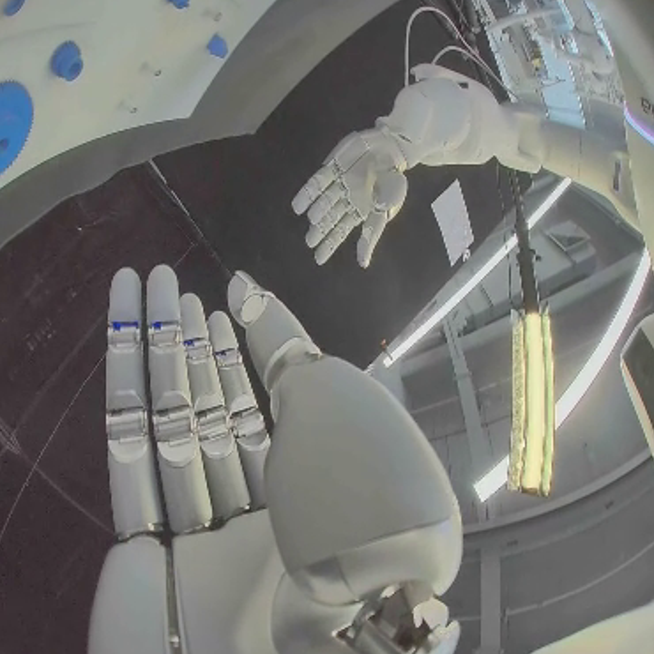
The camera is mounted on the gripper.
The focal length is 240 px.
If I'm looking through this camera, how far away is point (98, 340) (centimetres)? The camera is 48.2 centimetres from point (98, 340).
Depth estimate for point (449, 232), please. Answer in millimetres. About 1171 millimetres from the camera.
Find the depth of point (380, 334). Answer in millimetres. Around 1255 millimetres.
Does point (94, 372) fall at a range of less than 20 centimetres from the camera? no
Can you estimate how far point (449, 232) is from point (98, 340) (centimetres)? About 154.1 centimetres.
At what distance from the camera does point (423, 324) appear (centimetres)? I'd say 232.7 centimetres.
